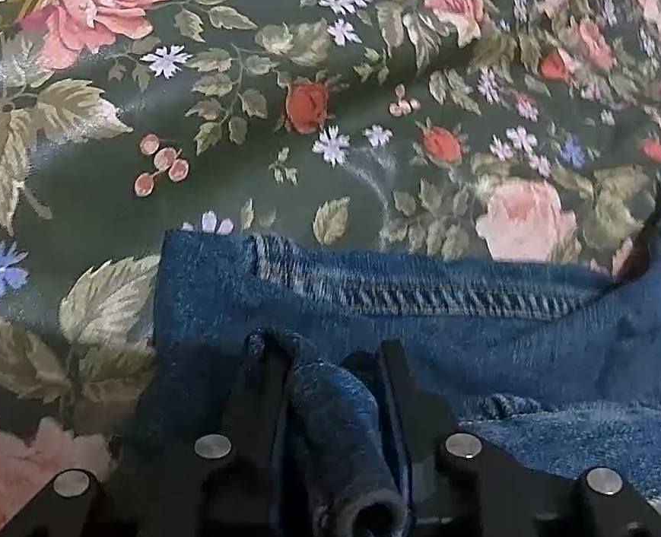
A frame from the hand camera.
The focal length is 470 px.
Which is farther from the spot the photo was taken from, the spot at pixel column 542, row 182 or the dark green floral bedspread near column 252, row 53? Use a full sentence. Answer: Between the dark green floral bedspread near column 252, row 53 and the spot at pixel column 542, row 182, the one that lies farther from the camera is the spot at pixel column 542, row 182.
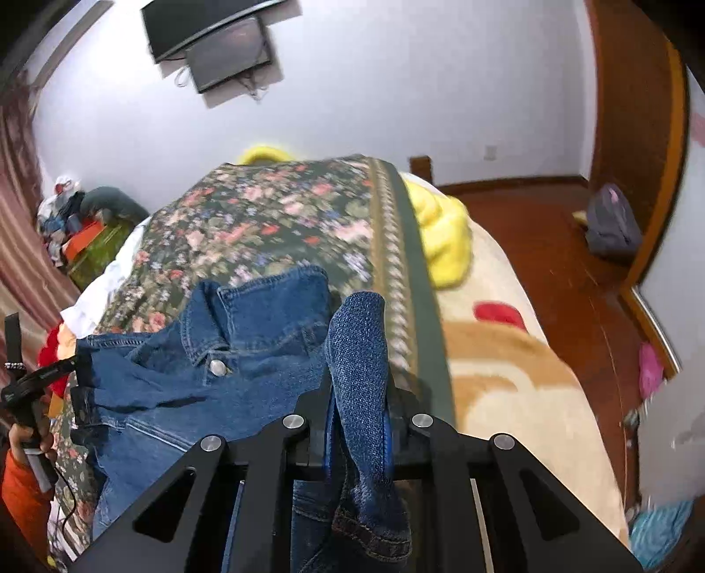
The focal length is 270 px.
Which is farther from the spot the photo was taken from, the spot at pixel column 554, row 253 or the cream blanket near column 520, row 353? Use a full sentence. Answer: Between the cream blanket near column 520, row 353 and the spot at pixel column 554, row 253, the one that lies farther from the camera is the spot at pixel column 554, row 253.
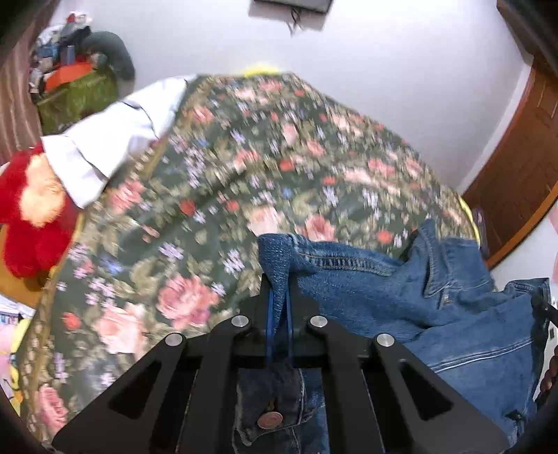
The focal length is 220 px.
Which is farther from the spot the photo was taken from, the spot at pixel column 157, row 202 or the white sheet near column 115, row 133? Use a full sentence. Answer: Between the white sheet near column 115, row 133 and the spot at pixel column 157, row 202, the one that lies farther from the camera is the white sheet near column 115, row 133.
